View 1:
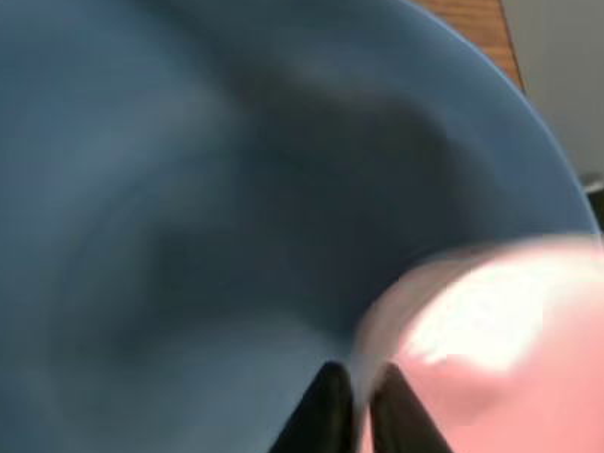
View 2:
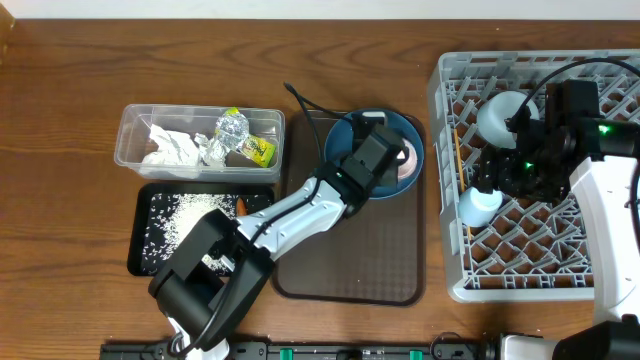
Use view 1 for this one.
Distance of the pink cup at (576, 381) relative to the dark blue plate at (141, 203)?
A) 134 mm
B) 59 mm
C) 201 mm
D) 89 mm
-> A)
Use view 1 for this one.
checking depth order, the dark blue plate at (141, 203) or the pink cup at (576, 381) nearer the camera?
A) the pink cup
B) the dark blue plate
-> A)
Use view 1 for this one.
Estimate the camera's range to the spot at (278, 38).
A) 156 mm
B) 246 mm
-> A)
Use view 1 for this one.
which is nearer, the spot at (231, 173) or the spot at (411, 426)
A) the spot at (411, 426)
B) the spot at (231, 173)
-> A)
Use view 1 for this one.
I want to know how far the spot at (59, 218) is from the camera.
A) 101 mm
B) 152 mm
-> B)
